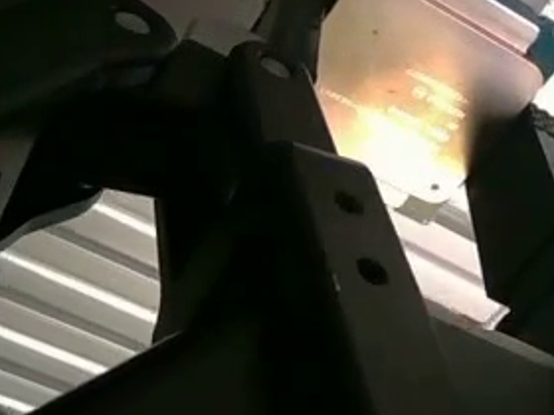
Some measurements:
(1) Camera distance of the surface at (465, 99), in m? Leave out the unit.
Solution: 0.140
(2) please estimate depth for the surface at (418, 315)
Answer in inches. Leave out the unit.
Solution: 3.1
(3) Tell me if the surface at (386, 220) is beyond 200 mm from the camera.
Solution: no
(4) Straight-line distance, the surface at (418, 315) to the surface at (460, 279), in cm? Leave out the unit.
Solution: 21.9
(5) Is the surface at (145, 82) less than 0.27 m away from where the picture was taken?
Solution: yes
